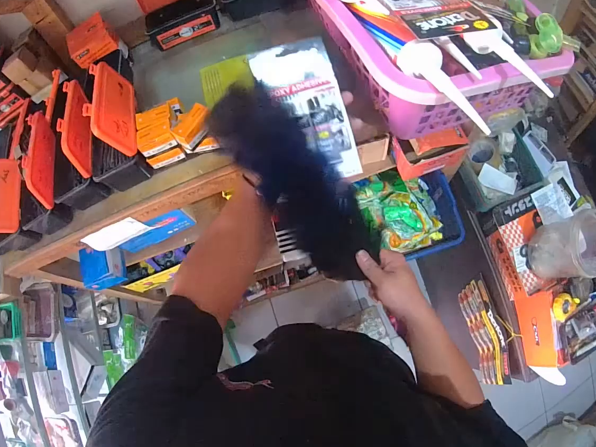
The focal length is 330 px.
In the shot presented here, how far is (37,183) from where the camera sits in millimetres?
332

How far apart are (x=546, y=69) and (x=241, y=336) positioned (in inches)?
61.48

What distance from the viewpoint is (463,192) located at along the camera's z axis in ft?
2.63

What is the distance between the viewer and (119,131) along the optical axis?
35.7cm

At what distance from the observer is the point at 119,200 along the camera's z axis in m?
0.44

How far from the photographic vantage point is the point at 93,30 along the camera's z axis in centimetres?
44.6

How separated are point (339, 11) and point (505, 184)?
2.036 ft

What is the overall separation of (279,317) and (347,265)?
47.67 inches

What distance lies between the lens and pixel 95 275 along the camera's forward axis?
0.63 m

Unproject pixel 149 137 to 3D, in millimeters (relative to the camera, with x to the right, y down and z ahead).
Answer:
(-191, -112, 381)

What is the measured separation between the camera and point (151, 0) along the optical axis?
48.5 centimetres

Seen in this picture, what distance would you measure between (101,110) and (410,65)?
0.36 m

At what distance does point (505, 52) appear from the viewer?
25.0 centimetres

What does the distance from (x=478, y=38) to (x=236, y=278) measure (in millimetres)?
402

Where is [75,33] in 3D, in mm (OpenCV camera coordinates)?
(-427, -372, 441)

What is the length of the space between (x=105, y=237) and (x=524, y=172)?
103.2 cm

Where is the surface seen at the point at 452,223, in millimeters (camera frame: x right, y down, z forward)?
(426, 1, 826)

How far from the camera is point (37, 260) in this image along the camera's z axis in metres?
0.46
